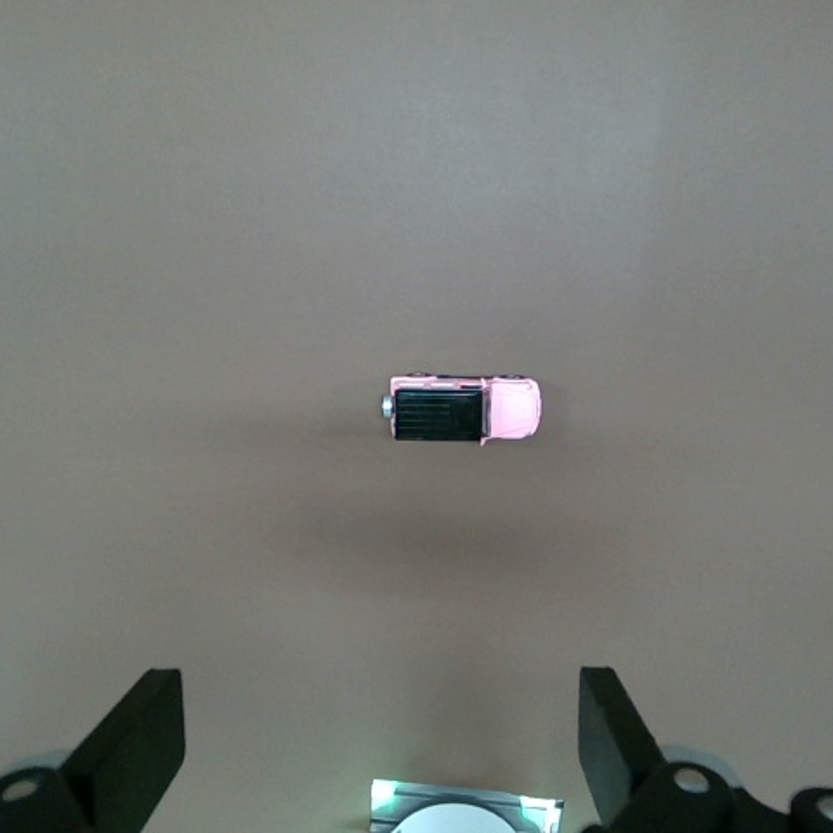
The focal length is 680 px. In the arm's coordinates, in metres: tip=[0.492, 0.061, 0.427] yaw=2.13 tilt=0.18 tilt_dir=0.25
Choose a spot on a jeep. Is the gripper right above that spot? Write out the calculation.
Jeep: pixel (464, 412)
Spot straight below the gripper: (441, 367)
Error right in the image ≈ 0.020 m
Error up in the image ≈ -0.029 m
Image right, in the arm's axes = (cos(yaw), sin(yaw)) = (cos(2.13), sin(2.13)) = (-0.531, 0.848)
Image up, in the arm's axes = (-sin(yaw), cos(yaw)) = (-0.848, -0.531)
Move = error right × image right + error up × image up = 0.020 × (-0.531, 0.848) + (-0.029) × (-0.848, -0.531) = (0.014, 0.032) m
New position = tip + move = (0.492, 0.061) + (0.014, 0.032) = (0.506, 0.093) m
Length of the move = √(0.014² + 0.032²) = 0.035 m
Lined up (within 0.02 m)? 0.035 ≥ 0.02, so no
